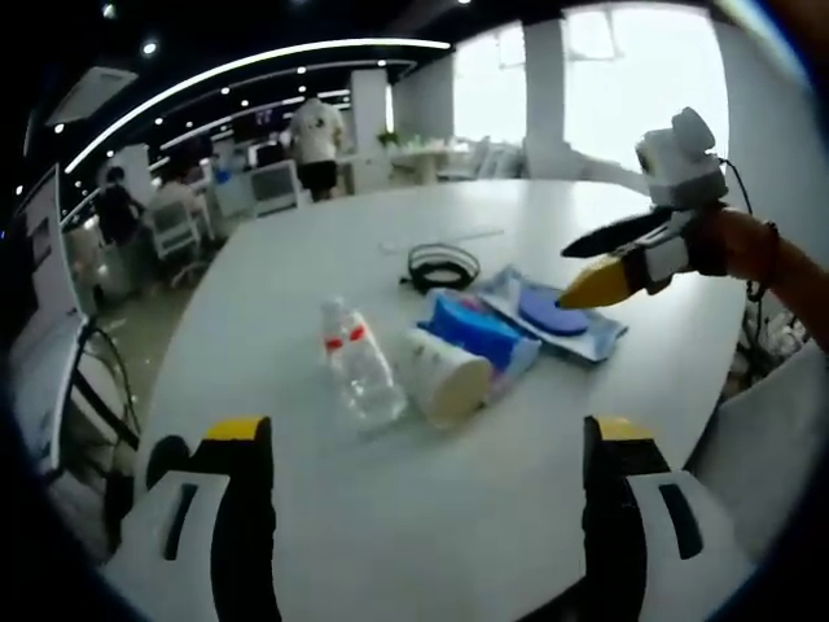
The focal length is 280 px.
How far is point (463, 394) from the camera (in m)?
0.220
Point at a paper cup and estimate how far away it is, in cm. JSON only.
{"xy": [444, 379], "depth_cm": 20.1}
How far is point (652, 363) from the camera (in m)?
0.261
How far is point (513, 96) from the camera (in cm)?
258.5
